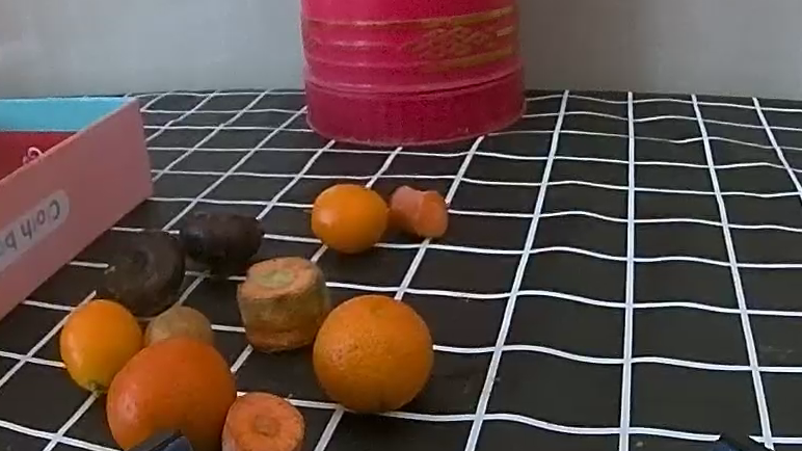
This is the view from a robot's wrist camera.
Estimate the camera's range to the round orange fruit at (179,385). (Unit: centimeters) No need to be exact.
21 centimetres
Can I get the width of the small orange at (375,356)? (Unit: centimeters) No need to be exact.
4 centimetres
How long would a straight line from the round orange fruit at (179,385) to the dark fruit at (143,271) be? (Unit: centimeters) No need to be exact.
10 centimetres
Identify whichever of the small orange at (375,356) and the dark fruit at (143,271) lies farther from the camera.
The dark fruit
